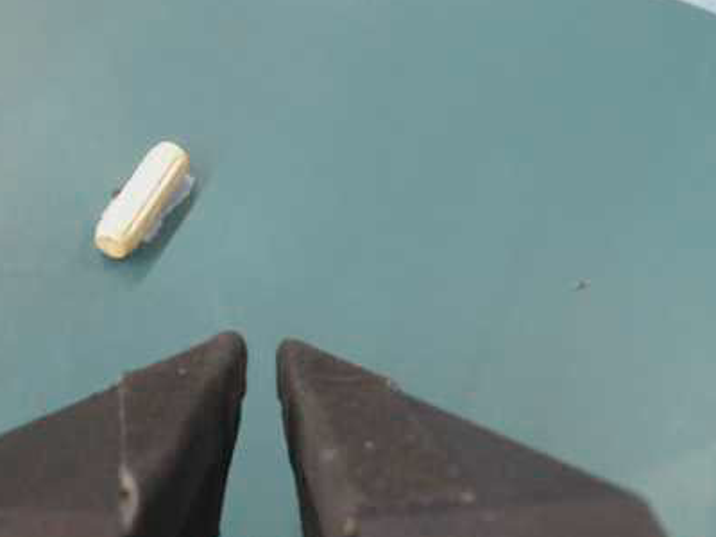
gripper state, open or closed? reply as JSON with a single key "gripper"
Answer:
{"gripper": "open"}
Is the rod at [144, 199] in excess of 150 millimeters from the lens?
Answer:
Yep
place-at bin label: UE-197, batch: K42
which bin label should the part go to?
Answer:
UE-197
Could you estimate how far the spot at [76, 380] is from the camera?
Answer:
Approximately 187 millimeters
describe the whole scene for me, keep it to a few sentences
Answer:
A small pale cream, roughly cylindrical piece lies on a plain teal surface at the upper left. Two dark gripper fingers with worn, speckled edges come in from the bottom. The rest of the surface is nearly empty apart from a tiny dark speck on the right.
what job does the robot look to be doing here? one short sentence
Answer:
It looks like it's about to pick up the small cream-coloured piece, though it hasn't grasped it yet.
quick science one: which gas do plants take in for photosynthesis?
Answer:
Carbon dioxide
